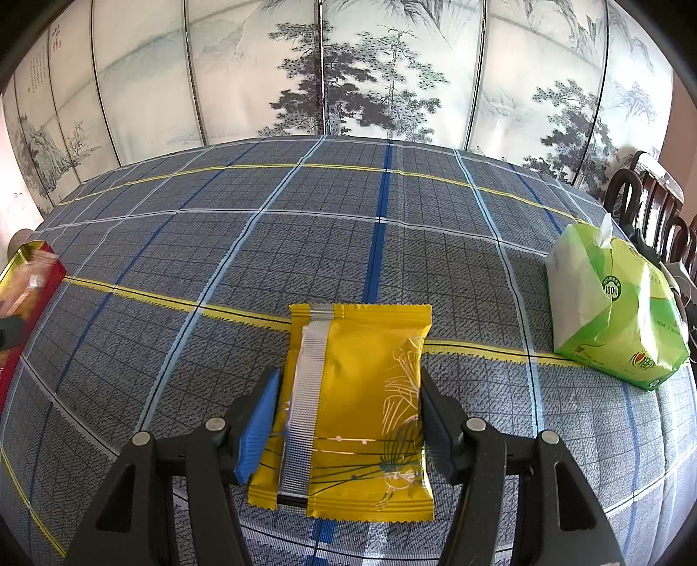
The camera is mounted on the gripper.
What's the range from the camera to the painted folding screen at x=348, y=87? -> 614 mm.
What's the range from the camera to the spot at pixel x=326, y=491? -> 76 mm.
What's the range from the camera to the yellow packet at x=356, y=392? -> 99 mm.
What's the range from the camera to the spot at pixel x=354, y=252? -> 181 mm.
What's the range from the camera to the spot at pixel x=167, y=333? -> 139 mm.
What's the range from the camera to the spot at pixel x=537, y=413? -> 105 mm.
